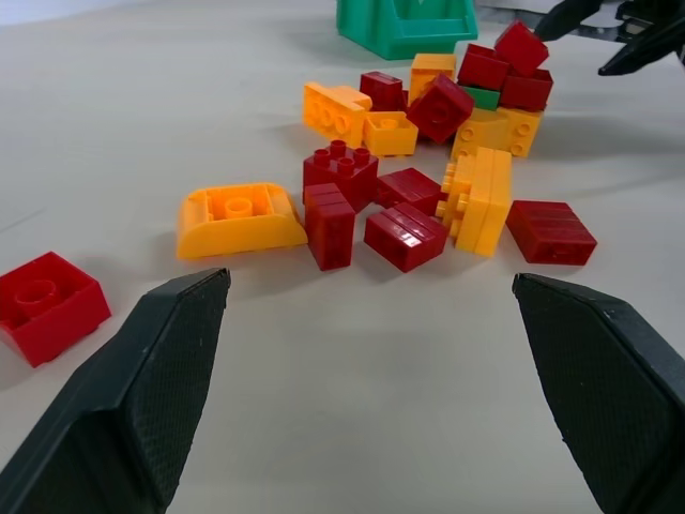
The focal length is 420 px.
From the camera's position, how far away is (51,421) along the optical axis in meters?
0.06

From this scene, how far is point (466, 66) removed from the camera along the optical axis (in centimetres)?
28.4

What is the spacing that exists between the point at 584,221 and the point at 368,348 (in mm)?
171

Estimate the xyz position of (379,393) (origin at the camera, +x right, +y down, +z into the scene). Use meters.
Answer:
(0.014, 0.048, 0.149)

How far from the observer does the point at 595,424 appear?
2.77 inches

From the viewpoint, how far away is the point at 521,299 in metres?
0.10

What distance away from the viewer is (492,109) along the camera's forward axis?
0.29 m

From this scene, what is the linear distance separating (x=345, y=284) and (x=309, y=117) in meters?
0.18

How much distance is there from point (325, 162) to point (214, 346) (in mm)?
155

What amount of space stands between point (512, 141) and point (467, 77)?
0.06m

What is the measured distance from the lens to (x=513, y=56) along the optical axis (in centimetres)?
27.6

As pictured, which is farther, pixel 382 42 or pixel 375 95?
pixel 382 42

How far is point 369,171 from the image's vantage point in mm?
231

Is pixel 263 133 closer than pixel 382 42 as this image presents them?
Yes

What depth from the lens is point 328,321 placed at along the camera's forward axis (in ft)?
0.59

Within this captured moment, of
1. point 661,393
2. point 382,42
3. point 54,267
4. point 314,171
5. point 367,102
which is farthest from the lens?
point 382,42

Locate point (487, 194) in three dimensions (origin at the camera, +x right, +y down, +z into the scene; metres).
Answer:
(0.071, -0.031, 0.203)

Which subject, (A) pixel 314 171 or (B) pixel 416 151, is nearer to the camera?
(A) pixel 314 171

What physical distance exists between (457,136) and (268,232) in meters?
0.16

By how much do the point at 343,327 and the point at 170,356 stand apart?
11.4 cm

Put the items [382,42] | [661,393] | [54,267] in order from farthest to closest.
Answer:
[382,42] > [54,267] > [661,393]

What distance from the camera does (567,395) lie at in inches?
3.11

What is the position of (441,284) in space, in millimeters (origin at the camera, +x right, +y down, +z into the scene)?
(48, 12, 200)
